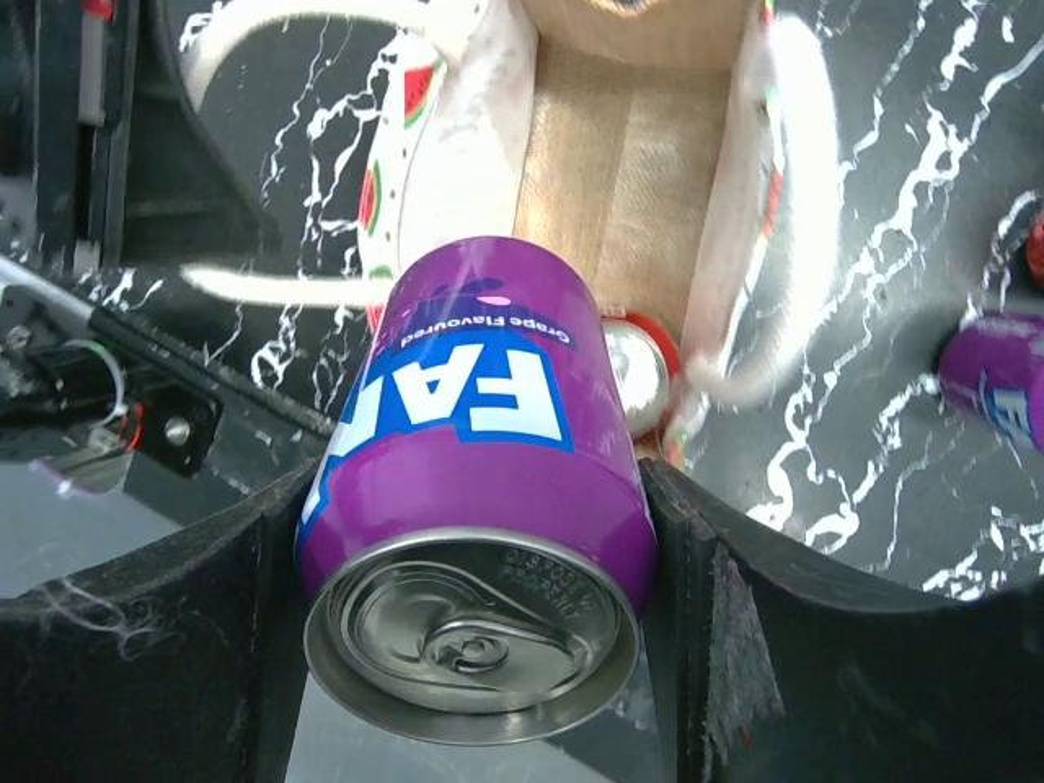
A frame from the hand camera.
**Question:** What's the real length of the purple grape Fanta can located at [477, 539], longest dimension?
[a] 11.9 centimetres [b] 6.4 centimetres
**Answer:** a

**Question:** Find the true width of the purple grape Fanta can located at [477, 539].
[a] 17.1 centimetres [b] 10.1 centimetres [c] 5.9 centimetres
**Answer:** c

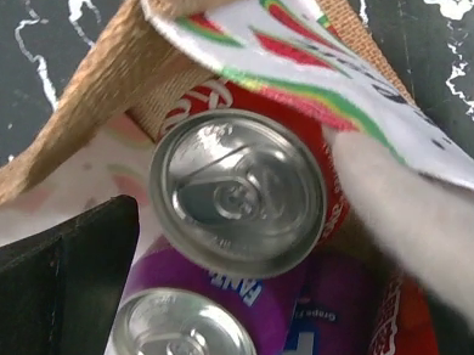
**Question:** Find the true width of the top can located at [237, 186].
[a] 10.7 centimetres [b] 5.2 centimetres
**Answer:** b

